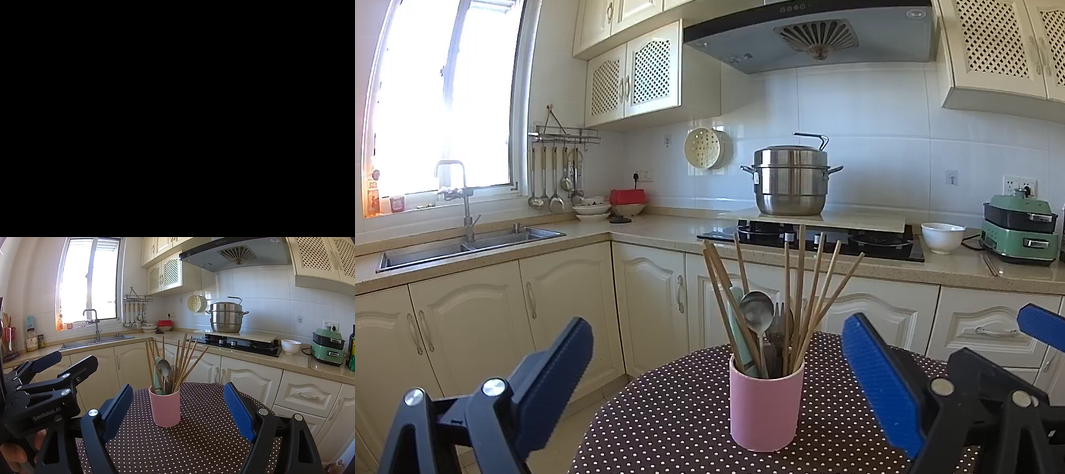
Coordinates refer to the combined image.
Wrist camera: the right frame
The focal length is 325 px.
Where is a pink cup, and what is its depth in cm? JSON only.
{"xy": [768, 407], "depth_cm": 29.5}
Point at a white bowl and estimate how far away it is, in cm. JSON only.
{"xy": [943, 237], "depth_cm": 79.4}
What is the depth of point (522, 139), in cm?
147.7
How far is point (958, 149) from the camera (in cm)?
101.6
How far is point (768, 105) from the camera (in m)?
1.466
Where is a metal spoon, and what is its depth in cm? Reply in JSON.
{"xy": [757, 311], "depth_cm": 34.9}
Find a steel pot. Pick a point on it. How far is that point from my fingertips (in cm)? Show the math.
Where the fingertips would meet: at (716, 314), depth: about 13.1 cm
Steel pot: at (790, 183), depth: about 109.8 cm
Ahead = object depth - fingertip depth = 109.8 - 13.1 = 96.7 cm
Right of the fingertips: about 25.8 cm
Down from the fingertips: about -19.6 cm
Distance = sqrt(ahead^2 + right^2 + down^2) = sqrt(96.7^2 + 25.8^2 + (-19.6)^2) = 102.0 cm
